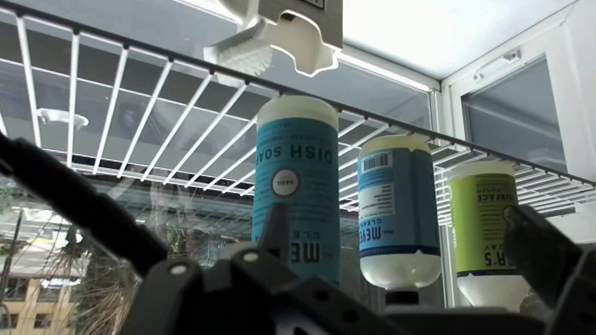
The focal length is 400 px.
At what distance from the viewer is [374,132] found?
0.353 meters

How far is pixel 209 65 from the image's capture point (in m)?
0.269

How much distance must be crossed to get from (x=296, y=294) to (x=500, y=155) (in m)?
0.367

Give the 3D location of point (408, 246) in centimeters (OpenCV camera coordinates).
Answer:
(8.6, 6.2, 30.9)

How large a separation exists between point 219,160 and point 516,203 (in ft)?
1.025

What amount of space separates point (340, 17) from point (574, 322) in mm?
473

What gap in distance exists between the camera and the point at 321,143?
280 mm

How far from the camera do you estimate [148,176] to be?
1.607 ft

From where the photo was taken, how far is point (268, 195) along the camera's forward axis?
267mm

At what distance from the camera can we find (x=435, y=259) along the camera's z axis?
0.314m

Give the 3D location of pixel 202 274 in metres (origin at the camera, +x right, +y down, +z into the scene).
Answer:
(-0.026, 0.030, 0.112)

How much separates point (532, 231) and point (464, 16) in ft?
2.163

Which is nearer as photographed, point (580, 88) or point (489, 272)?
point (489, 272)

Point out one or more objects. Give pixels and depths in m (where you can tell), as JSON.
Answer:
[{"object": "green-labelled bottle", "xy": [484, 217], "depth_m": 0.386}, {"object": "blue bottle", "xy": [398, 194], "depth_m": 0.323}, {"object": "white wire rack", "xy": [170, 59]}]

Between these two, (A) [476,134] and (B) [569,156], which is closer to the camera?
(B) [569,156]

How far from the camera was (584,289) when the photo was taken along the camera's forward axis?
9.0 centimetres

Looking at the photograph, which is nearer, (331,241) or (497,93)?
(331,241)

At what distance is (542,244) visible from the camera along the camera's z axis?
0.129 metres
